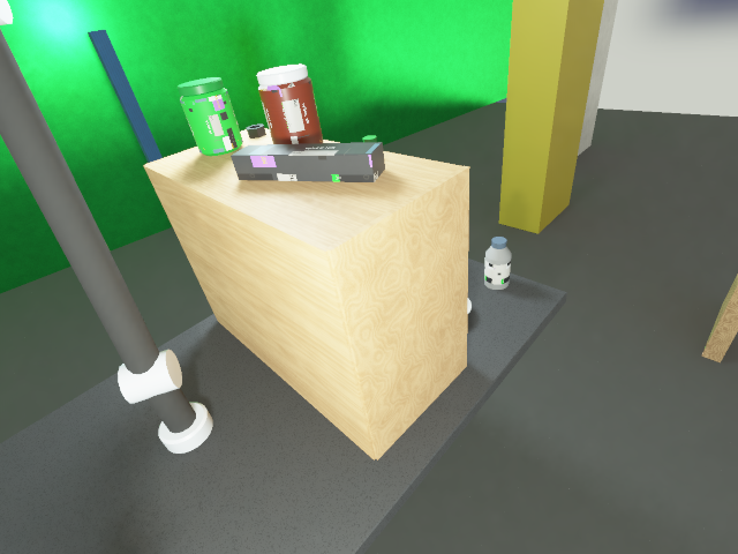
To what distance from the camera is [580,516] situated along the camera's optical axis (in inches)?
47.39

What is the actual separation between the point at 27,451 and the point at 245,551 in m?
0.473

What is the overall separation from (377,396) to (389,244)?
218 mm

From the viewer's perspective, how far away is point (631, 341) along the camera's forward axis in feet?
5.629

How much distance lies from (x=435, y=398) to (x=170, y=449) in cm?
44.3

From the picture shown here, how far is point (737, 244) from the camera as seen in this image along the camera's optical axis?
215.0 centimetres

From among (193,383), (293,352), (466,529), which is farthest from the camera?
(466,529)

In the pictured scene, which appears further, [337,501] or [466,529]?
[466,529]

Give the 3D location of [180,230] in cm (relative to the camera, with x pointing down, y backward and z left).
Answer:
(-8.8, -74.6, 35.5)

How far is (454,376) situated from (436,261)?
268 mm

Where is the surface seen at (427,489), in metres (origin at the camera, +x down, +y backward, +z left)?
(0.712, -1.327, -0.195)

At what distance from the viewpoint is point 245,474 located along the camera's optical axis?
0.606 metres

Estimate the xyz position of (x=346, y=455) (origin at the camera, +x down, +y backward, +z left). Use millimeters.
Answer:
(274, -610, 35)

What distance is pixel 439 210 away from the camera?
19.20 inches

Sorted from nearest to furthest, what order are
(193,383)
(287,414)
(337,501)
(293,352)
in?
(337,501), (293,352), (287,414), (193,383)

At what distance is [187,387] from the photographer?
0.767m

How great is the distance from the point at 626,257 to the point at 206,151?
226.6 cm

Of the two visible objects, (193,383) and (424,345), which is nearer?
(424,345)

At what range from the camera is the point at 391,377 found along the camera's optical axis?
0.543 m

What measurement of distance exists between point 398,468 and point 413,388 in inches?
4.57

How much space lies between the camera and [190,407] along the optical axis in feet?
2.138

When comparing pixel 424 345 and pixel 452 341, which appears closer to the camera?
pixel 424 345

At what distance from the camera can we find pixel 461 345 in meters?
0.671
